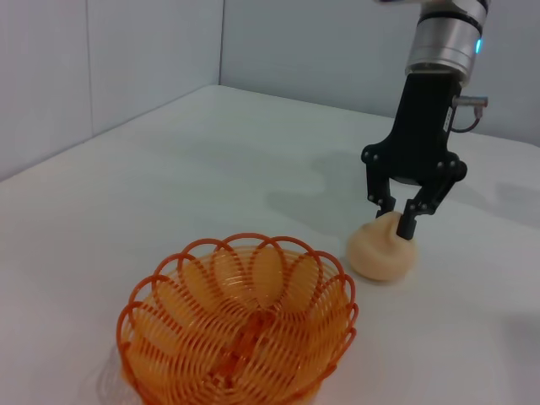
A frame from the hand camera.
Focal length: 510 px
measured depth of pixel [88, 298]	38.7 centimeters
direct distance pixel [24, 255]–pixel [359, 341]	27.7 centimeters
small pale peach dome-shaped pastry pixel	[383, 249]
